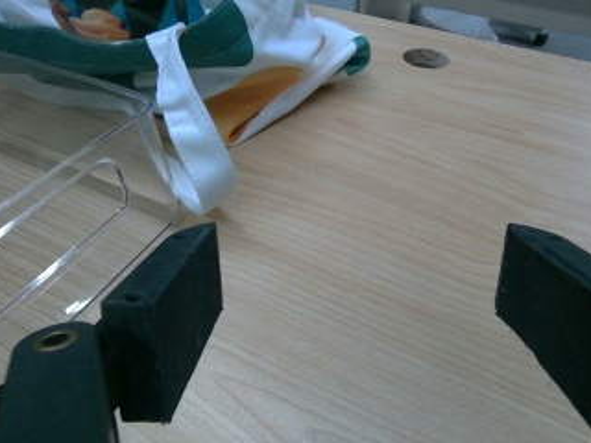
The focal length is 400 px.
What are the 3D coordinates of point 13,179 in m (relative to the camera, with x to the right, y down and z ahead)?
(-0.197, -0.029, 0.295)

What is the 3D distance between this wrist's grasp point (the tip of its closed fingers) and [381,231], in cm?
14.4

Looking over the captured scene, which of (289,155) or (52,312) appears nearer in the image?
(52,312)

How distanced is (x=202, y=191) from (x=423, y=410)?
0.513 ft

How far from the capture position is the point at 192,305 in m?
0.08

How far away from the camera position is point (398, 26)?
47.5 cm

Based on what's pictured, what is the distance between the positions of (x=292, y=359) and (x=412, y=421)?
6.1cm

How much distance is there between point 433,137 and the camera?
1.044 feet

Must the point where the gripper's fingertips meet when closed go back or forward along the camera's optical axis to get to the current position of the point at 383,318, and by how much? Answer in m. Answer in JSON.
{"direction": "forward", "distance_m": 0.097}

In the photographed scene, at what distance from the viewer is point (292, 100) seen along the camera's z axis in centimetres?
33.4

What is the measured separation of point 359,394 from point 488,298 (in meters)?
0.09

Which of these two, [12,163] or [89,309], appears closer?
[89,309]

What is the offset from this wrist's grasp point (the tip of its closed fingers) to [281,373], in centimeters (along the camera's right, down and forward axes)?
(-2.3, 6.6, 7.9)

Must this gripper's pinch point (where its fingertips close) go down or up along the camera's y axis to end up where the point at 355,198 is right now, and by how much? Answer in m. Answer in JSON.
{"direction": "up", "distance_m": 0.022}

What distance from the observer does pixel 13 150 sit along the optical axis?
0.32 meters

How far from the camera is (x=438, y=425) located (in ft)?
0.56

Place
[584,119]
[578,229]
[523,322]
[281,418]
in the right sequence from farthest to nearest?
[584,119] > [578,229] > [281,418] > [523,322]

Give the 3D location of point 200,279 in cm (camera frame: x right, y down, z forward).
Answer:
(-2.0, 1.2, 8.8)

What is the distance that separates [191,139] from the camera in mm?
214

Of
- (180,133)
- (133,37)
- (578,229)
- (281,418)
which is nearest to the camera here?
(281,418)

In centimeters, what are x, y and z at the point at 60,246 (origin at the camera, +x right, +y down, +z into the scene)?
(-14.0, 1.5, 25.0)

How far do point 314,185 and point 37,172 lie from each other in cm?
19.9

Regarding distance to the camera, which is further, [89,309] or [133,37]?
[133,37]

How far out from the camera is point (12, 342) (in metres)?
0.21

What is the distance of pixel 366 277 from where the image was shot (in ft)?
0.74

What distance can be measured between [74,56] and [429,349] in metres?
0.28

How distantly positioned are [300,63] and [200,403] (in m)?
0.25
